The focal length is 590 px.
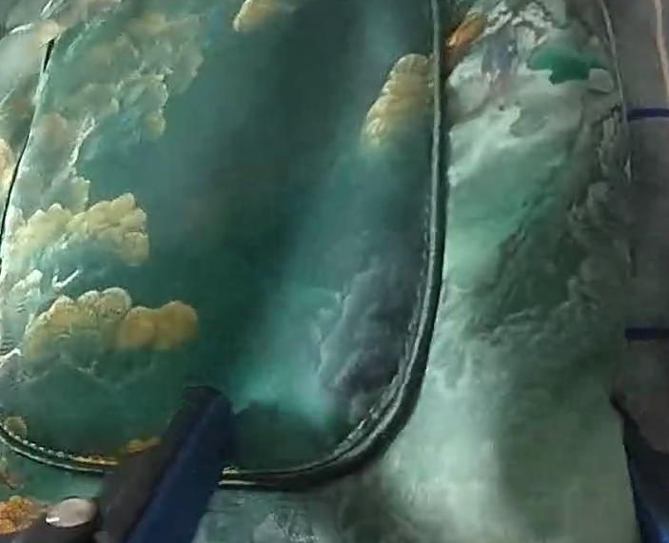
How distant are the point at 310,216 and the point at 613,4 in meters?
0.10

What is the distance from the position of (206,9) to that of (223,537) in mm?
126

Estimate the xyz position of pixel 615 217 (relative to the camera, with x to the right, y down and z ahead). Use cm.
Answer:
(4.6, -0.9, 8.7)

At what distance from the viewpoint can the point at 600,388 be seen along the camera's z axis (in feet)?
0.27

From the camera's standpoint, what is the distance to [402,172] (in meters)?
0.10

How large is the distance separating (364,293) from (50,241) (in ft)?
0.29

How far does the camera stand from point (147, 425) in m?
0.12

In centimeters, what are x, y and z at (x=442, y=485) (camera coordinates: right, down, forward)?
(1.6, 3.2, 8.3)

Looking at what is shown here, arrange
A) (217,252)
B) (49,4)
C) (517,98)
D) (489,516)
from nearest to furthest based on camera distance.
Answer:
1. (489,516)
2. (517,98)
3. (217,252)
4. (49,4)

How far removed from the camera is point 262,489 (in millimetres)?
99

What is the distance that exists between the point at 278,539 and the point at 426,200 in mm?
64

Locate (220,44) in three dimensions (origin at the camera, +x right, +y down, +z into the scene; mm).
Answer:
(-29, -55, 134)

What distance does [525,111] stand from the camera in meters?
0.10

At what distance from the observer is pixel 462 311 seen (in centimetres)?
9.0

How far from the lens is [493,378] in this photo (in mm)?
83

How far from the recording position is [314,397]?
9.9cm

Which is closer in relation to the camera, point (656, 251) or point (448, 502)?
point (448, 502)

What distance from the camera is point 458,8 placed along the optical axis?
113 mm

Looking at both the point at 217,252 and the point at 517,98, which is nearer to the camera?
the point at 517,98

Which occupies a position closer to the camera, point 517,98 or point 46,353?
point 517,98

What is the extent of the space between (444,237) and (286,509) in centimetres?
5.4

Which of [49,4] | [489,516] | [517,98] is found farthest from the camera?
[49,4]

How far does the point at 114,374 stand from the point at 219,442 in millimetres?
34
